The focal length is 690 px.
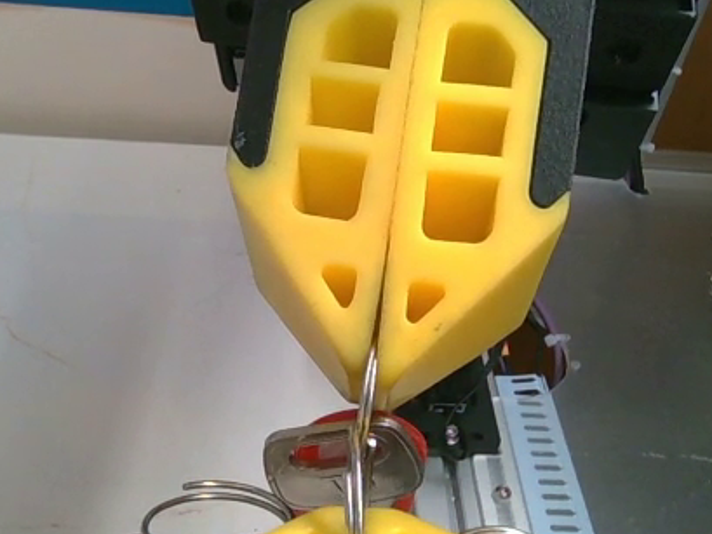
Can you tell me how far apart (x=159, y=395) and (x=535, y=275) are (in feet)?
1.348

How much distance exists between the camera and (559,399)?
1.640ft

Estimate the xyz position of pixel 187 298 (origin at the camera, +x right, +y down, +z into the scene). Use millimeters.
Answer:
(-135, 25, 547)

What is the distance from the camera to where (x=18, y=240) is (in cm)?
58.4

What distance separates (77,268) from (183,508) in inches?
9.77

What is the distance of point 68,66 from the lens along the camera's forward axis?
700 mm

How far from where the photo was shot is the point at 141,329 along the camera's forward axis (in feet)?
1.692

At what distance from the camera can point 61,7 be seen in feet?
2.176

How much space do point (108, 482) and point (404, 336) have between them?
0.378 metres

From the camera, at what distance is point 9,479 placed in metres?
0.409

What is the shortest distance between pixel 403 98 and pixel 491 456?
391mm

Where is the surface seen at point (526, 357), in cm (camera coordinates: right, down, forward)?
(13.2, 7.0, 53.0)

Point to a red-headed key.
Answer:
[314,467]

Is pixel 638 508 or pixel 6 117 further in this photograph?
pixel 6 117

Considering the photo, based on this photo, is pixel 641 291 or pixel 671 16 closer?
pixel 671 16

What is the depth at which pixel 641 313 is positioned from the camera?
58.0cm

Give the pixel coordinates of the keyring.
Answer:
(362, 487)

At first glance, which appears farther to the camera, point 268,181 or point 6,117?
point 6,117

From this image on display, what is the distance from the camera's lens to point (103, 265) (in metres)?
0.568
